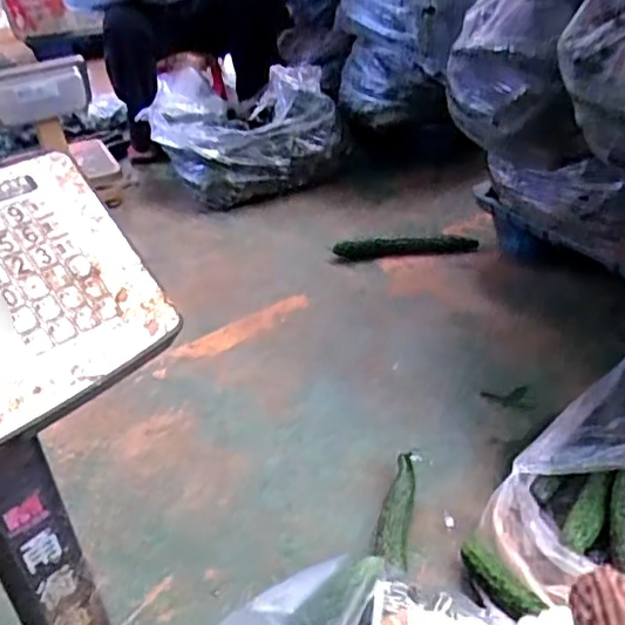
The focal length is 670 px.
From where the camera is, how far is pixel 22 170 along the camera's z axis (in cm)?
43.3

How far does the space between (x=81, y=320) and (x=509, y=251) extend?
1.205 m

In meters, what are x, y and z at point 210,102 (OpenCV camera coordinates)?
(-0.343, -0.704, 2.222)

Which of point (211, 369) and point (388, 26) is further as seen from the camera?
point (388, 26)

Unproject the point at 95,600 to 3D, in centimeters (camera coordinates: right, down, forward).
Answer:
(-17.9, 23.8, 54.9)

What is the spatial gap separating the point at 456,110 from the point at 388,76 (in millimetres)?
602

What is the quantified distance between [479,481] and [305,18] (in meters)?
1.548

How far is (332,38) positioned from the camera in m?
1.972

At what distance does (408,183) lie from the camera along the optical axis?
2019 millimetres

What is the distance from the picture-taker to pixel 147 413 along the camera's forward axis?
1102 millimetres

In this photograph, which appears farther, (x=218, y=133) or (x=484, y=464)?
(x=218, y=133)

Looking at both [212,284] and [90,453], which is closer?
[90,453]

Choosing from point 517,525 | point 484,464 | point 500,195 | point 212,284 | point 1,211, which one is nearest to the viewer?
point 1,211

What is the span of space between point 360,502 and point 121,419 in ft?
1.389

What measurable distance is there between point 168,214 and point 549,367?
46.82 inches

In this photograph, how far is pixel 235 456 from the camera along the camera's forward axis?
3.358 ft

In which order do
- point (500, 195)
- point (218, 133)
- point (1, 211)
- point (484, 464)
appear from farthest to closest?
point (218, 133), point (500, 195), point (484, 464), point (1, 211)

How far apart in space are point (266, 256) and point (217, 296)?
153 millimetres

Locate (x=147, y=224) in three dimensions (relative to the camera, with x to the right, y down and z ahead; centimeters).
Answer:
(-49.6, -26.3, 198.6)

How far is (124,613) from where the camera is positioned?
81.5cm

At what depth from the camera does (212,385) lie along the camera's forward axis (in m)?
1.158

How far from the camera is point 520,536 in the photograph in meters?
0.821

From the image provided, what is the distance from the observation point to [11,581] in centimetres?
48.2
